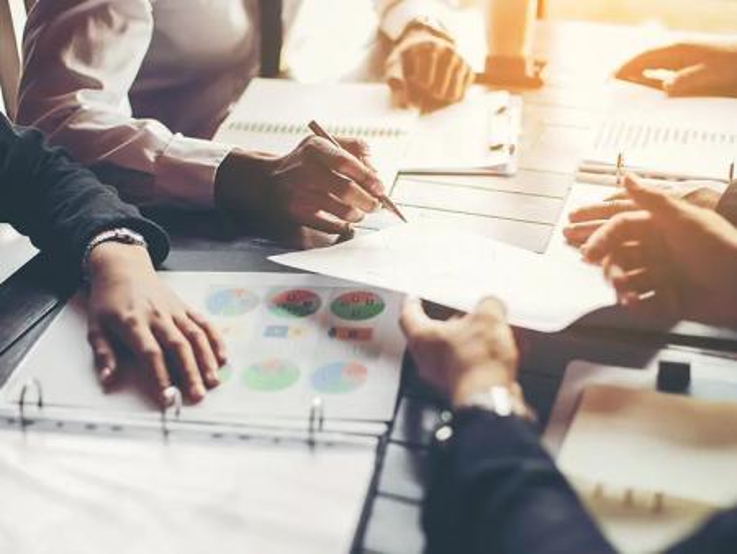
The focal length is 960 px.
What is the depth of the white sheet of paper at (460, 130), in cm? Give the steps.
Opposite edges: (407, 139), (519, 138)
Actual size ≈ 15.5 cm
Apparent size = sqrt((519 - 407)^2 + (139 - 138)^2) = 112 px
Distance from the camera = focal length * actual size / apparent size = 960 * 15.5 / 112 = 132.9 cm
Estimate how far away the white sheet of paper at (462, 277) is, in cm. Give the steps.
Opposite edges: (270, 258), (614, 303)
Actual size ≈ 36.3 cm
Apparent size = sqrt((614 - 270)^2 + (303 - 258)^2) = 347 px
Distance from the camera = focal length * actual size / apparent size = 960 * 36.3 / 347 = 100.4 cm
